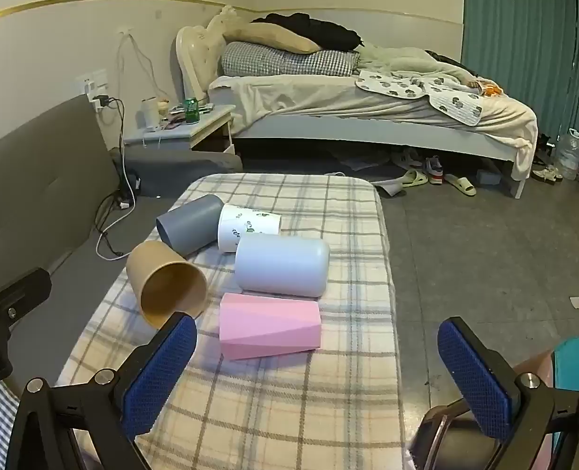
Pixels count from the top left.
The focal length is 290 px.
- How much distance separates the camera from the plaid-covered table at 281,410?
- 9 in.
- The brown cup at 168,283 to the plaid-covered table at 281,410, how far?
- 9 in.
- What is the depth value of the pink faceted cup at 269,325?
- 10 in.
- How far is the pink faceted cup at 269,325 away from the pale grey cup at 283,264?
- 3 in.
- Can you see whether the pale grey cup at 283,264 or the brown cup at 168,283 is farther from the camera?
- The brown cup.
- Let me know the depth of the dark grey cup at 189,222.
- 16 in.
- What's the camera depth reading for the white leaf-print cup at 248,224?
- 15 in.
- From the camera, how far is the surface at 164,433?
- 8 in.
